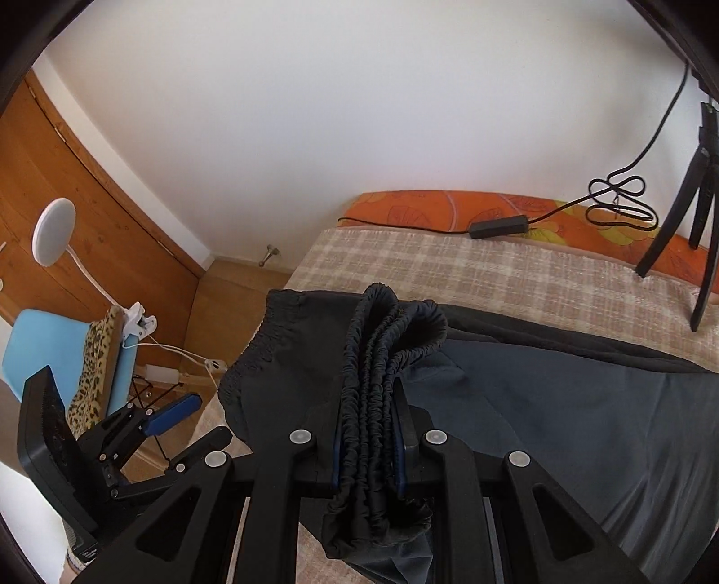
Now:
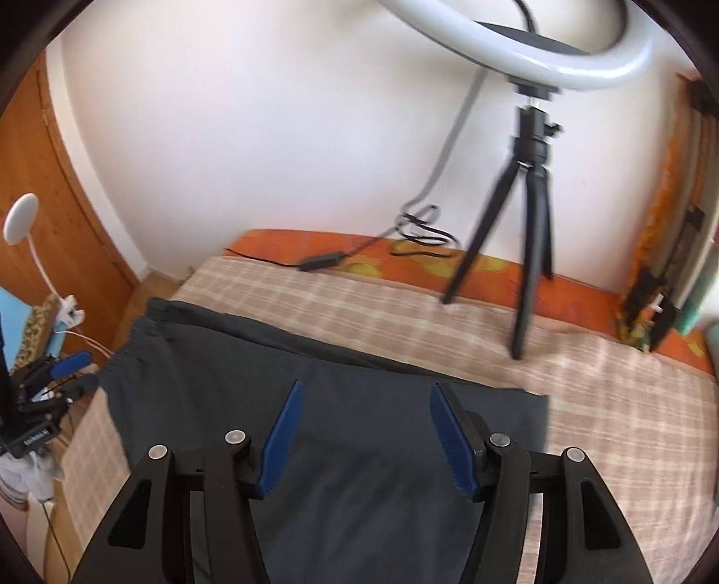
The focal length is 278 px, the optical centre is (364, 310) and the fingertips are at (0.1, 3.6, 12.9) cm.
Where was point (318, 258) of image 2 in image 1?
[495, 224]
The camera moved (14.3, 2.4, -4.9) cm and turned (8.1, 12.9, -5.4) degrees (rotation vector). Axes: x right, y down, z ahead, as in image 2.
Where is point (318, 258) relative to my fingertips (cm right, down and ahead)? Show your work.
Match in image 1: (495, 224)
Lens distortion: too large to triangulate
Estimated depth ≈ 34.9 cm
Right of the camera ≈ -5.9 cm
Down from the camera ≈ -6.7 cm
From the fingertips = (right, down, depth) − fingertips = (-5.9, -6.7, 34.9) − (0.1, 3.6, 12.9) = (-6.0, -10.3, 22.0) cm
Between the fingers? no
